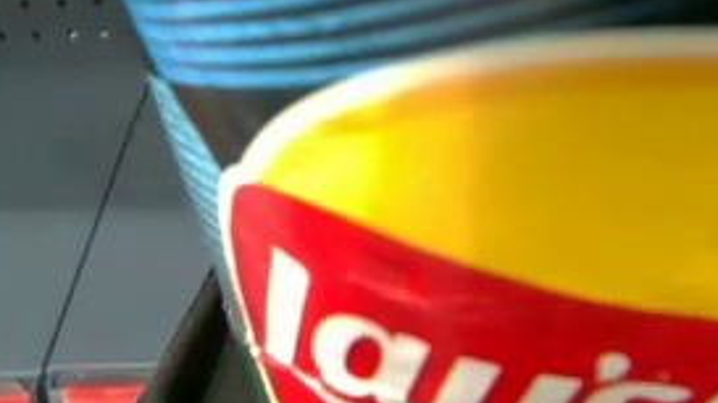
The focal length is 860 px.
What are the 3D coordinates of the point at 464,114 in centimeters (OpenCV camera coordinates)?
(0.5, -0.5, 4.4)

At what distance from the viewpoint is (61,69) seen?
63.8 cm

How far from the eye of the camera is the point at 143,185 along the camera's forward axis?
0.537m

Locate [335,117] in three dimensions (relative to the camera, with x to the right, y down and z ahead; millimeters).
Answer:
(-1, -5, 48)

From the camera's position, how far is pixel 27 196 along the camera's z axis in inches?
21.11

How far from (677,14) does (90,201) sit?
20.43 inches

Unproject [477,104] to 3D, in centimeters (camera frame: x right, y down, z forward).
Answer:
(0.6, -0.5, 4.4)

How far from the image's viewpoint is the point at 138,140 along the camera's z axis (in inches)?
22.51

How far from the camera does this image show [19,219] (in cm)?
52.0

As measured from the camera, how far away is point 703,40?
40mm

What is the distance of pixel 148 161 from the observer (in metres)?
0.555

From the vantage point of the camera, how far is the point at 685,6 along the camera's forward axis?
39mm

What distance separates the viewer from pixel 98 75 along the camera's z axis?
63.0cm
